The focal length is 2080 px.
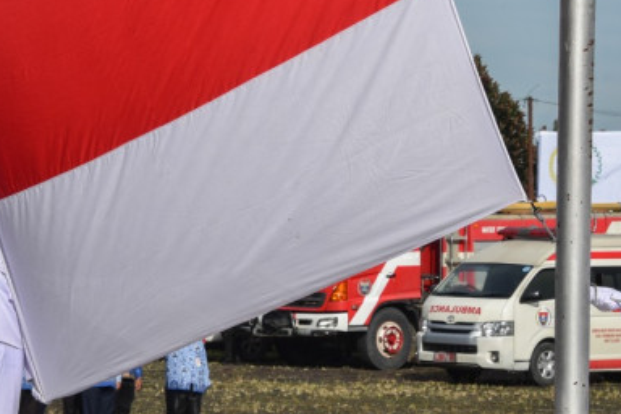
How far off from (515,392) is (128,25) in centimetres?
2259

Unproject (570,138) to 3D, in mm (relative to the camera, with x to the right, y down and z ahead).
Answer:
(891, -236, 7272)

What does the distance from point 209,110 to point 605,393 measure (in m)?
22.9

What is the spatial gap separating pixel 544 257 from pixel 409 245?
24.8m

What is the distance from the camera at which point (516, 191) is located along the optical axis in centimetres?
727

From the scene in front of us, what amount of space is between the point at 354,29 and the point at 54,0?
4.43 feet

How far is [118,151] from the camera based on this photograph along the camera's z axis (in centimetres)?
809

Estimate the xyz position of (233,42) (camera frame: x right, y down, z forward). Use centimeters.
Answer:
(-29, -62, 789)

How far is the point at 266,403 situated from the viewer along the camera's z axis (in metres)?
27.2

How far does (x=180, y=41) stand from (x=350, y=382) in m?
24.6

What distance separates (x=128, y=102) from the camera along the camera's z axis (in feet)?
26.5

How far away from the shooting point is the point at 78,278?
824cm

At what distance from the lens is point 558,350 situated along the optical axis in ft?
23.7

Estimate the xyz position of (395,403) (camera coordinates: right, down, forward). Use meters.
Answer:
(1.11, 2.56, 27.26)

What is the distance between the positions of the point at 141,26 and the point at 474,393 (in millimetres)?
22045

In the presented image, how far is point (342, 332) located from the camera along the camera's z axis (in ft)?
118

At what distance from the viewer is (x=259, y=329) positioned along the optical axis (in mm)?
37170

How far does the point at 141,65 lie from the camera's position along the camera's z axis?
805 cm
